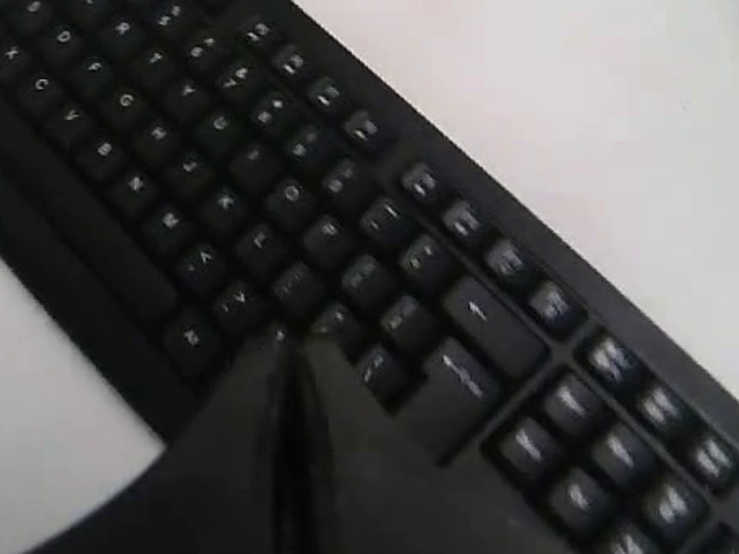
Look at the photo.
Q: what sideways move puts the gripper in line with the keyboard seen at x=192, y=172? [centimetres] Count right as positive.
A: -3.0
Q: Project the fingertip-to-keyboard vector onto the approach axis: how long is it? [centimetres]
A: 17.7
